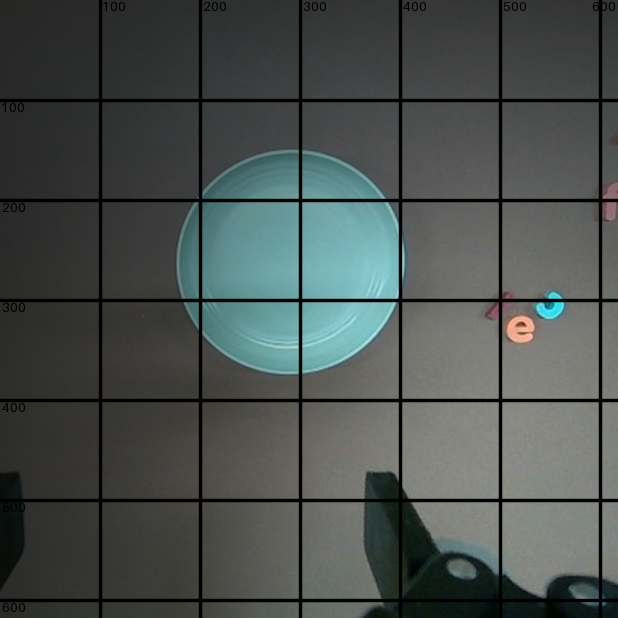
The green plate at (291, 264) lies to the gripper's right.
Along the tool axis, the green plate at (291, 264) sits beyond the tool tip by 14 in.
